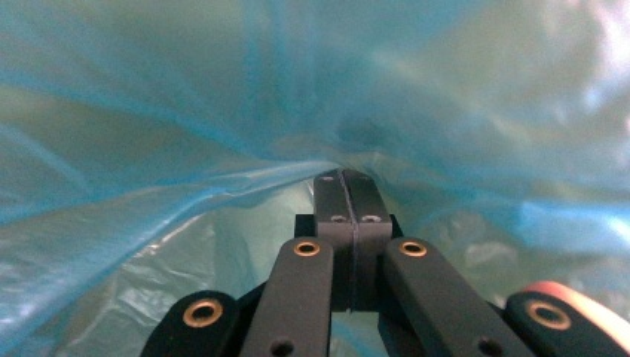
Q: Say the depth of pixel 346,275. Give it in inches. Digits only.
A: 3.3
Q: What's the depth of pixel 415,278 in this frame (inches)? Digits only.
A: 2.4
Q: Guess how far pixel 529,161 is from the lens. Give it in inches. Digits only.
A: 10.6
Q: How much distance separates the camera from pixel 499,136 (inches)? Digits only.
A: 10.2
Q: What distance is pixel 281,271 from the camera at (inches)? Digits only.
A: 2.5
Q: If I'm looking through this camera, how far away is pixel 442,267 (inches)? Digits only.
A: 2.6
Q: distance camera pixel 560,192
Give it in inches. Digits only.
A: 11.1
Q: Work out how far pixel 499,136 is from pixel 529,161. Give it in inches. Digits only.
A: 1.5
